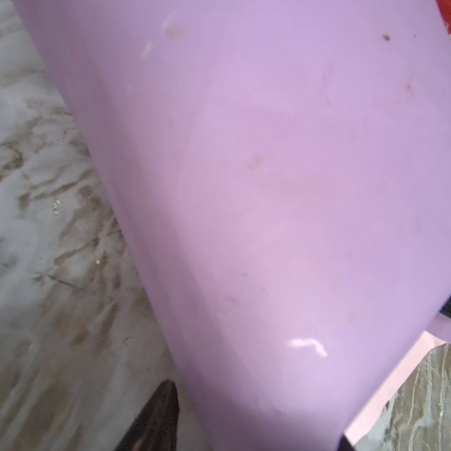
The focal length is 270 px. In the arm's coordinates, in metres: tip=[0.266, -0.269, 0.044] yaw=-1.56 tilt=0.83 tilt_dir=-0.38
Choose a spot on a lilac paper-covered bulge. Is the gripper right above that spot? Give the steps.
Lilac paper-covered bulge: at (294, 139)
Where the gripper would land: (203, 384)
Offset right in the image ≈ -0.006 m (as if seen from straight overhead; perspective puts the point's pixel right of the landing spot)
Offset up in the image ≈ 0.061 m
Image right, in the arm's axes = (cos(yaw), sin(yaw)) = (cos(-1.56), sin(-1.56)) = (0.011, -1.000)
Image up, in the arm's axes = (-sin(yaw), cos(yaw)) = (1.000, 0.011)
Move = offset right × image right + offset up × image up = -0.006 × (0.011, -1.000) + 0.061 × (1.000, 0.011) = (0.061, 0.007) m
New position = tip + move = (0.266, -0.269) + (0.061, 0.007) = (0.327, -0.262) m
Length of the move = √(0.061² + 0.007²) = 0.061 m
Lined up (within 0.02 m)? 0.061 ≥ 0.02, so no
